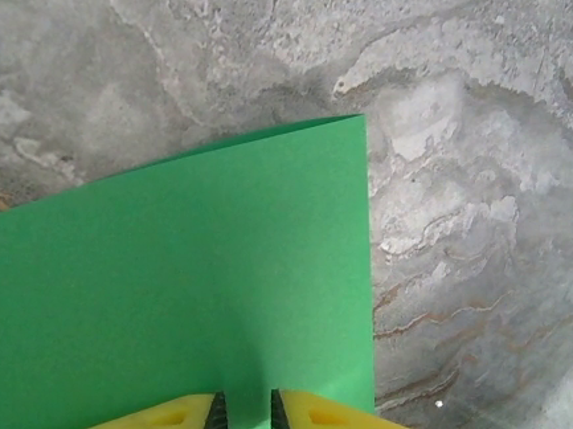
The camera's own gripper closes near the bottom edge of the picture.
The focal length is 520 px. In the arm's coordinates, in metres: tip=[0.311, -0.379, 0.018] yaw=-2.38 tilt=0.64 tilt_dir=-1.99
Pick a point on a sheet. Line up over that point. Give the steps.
Sheet: pixel (140, 303)
Spot straight below the gripper: (236, 411)
Error right in the image ≈ -0.018 m
Error up in the image ≈ 0.024 m
Image right, in the arm's axes = (cos(yaw), sin(yaw)) = (cos(-2.38), sin(-2.38)) = (-0.724, -0.690)
Image up, in the arm's axes = (-sin(yaw), cos(yaw)) = (0.690, -0.724)
Move = error right * image right + error up * image up = -0.018 * (-0.724, -0.690) + 0.024 * (0.690, -0.724) = (0.030, -0.005) m
Goal = tip + move = (0.311, -0.379) + (0.030, -0.005) = (0.341, -0.384) m
Length of the move = sqrt(0.030^2 + (-0.005)^2) = 0.030 m
Already lined up (within 0.02 m)? 0.030 >= 0.02, so no
